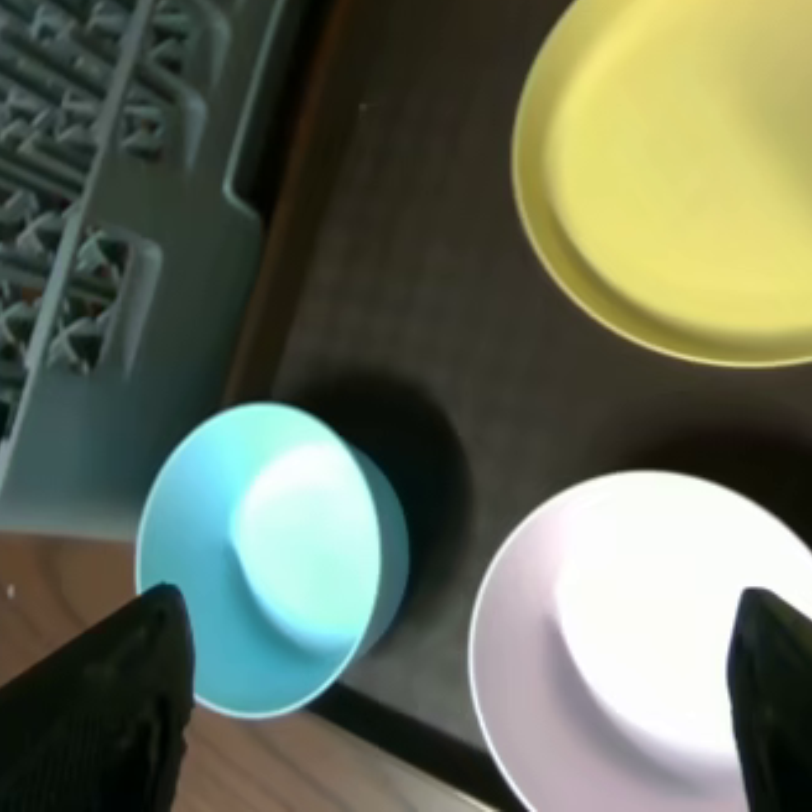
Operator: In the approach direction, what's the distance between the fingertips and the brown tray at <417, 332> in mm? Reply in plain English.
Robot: About 257 mm along the axis.
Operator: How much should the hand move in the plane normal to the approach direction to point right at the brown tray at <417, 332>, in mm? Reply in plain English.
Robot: It's 17 mm left and 64 mm down in the gripper's frame.
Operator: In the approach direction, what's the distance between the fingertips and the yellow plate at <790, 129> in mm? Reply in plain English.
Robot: About 241 mm along the axis.
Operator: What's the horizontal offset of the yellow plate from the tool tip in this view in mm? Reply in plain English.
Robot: 127 mm right or so.
